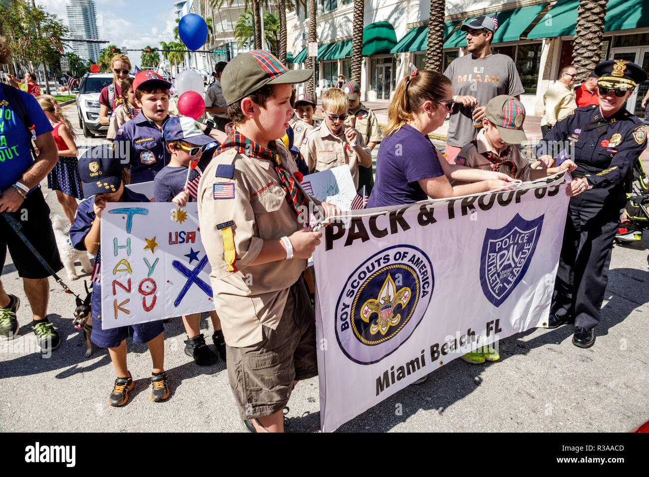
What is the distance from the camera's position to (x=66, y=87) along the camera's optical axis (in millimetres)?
43531

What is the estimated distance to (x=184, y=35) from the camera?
902 cm

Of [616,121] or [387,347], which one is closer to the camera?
[387,347]

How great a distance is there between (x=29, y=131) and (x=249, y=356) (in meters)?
2.70

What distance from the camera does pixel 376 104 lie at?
27.4 meters

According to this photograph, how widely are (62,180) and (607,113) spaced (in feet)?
20.3

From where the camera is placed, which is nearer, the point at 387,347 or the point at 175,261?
the point at 387,347

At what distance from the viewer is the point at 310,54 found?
57.2ft

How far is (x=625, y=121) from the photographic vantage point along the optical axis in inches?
127

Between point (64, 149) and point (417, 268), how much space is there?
4.88 metres

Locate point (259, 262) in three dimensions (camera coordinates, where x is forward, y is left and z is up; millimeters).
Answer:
(1699, 272, -100)

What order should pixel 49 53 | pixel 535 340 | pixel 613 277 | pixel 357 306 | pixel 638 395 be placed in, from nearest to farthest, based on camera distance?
pixel 357 306 < pixel 638 395 < pixel 535 340 < pixel 613 277 < pixel 49 53

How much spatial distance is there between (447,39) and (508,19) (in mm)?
3501

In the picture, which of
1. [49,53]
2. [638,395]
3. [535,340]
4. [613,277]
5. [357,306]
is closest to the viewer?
[357,306]

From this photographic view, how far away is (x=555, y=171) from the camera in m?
3.19

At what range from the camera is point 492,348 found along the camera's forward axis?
326 centimetres

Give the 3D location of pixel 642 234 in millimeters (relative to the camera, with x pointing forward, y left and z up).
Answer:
(5879, -4625, 54)

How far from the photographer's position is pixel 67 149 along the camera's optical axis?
16.9ft

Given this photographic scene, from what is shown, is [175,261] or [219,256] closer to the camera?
[219,256]

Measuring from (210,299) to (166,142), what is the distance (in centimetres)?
124

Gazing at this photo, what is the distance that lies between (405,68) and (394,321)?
997 inches

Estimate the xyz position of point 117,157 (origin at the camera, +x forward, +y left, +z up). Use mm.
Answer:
(2828, 1450, 567)

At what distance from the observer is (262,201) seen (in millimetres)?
1731
